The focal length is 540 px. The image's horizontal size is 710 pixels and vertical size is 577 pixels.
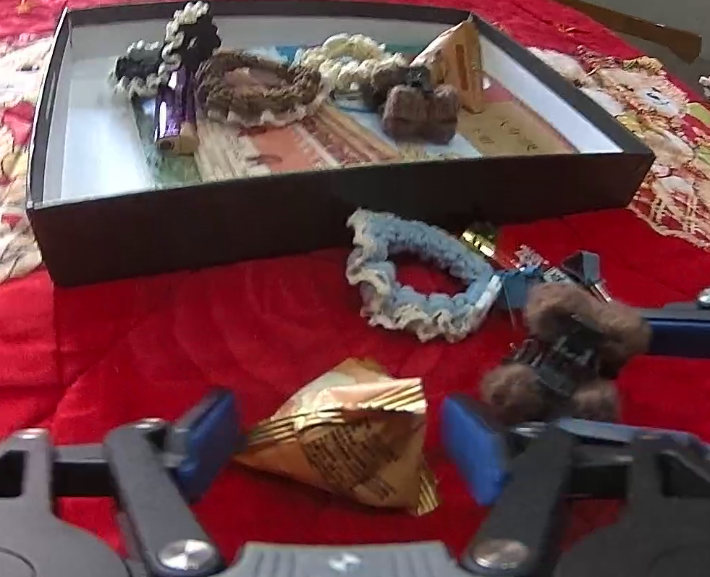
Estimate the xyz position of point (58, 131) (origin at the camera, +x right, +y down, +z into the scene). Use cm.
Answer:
(-14.9, -7.8, 23.4)

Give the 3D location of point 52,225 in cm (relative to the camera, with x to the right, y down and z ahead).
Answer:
(-10.4, -2.1, 16.4)

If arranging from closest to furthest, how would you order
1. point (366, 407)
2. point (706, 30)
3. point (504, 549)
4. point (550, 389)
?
1. point (504, 549)
2. point (366, 407)
3. point (550, 389)
4. point (706, 30)

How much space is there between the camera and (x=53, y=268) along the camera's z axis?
0.18 metres

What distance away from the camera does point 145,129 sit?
25.6cm

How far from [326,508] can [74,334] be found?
10.7cm

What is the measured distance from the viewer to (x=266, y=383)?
17.9 cm

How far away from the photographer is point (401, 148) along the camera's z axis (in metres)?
0.28

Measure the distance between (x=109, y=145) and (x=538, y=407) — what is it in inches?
9.01

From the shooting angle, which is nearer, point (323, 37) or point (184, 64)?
point (184, 64)

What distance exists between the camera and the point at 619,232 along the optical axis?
282mm

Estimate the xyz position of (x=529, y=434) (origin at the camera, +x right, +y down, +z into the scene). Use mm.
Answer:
(38, 31, 109)

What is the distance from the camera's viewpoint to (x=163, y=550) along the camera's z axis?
60 mm

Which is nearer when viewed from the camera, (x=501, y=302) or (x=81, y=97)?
(x=501, y=302)

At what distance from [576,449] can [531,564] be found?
0.04 meters

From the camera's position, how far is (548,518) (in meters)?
0.07

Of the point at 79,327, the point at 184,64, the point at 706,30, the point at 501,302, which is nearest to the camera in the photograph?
the point at 79,327

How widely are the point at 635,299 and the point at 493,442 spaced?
7.14 inches

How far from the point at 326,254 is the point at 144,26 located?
22.3 centimetres

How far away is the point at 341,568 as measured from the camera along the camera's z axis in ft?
0.18

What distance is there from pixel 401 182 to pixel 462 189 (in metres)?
0.03

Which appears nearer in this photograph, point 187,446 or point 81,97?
point 187,446

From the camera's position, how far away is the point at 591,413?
152mm
